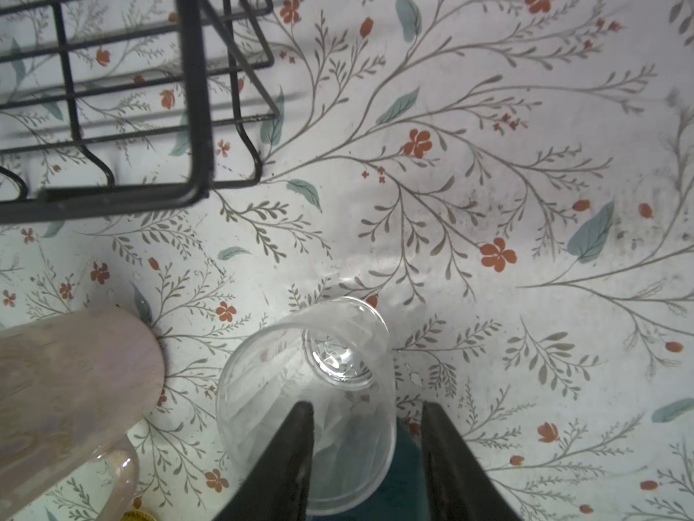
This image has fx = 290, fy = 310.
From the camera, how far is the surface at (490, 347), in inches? 6.7 in
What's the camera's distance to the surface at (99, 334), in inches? 7.7 in
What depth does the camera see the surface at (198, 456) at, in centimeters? 23.2 cm
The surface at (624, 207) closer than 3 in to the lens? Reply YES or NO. NO
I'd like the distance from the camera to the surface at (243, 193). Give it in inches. 7.7 in
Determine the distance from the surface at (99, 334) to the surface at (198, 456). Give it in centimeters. 11.1 cm
